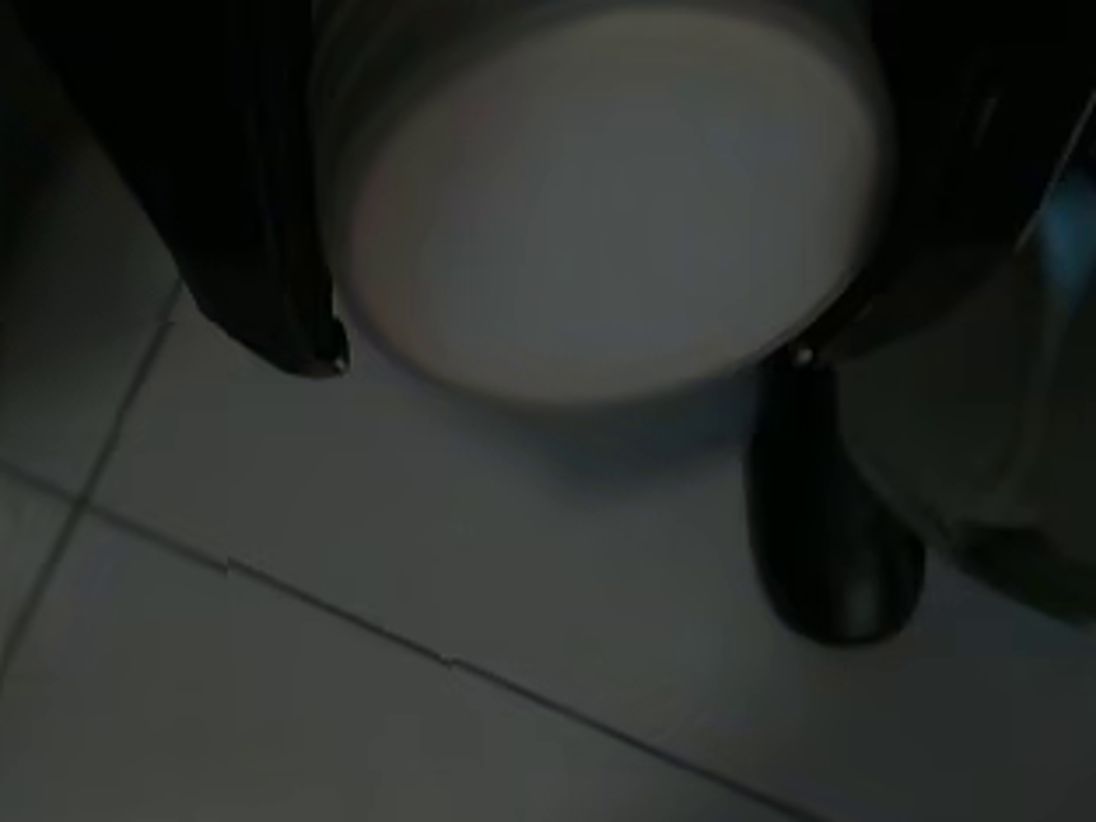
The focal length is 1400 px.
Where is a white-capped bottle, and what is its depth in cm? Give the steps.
Location: (600, 180)
Edge pixels: (320, 26), (863, 26)
Size in pixels = 863 - 320 = 543 px
True size ≈ 3.0 cm
Depth = focal length · true size / size in pixels = 1400 · 3.0 / 543 = 7.7 cm
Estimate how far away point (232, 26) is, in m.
0.071
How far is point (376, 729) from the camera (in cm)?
60.0
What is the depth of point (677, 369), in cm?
8.9
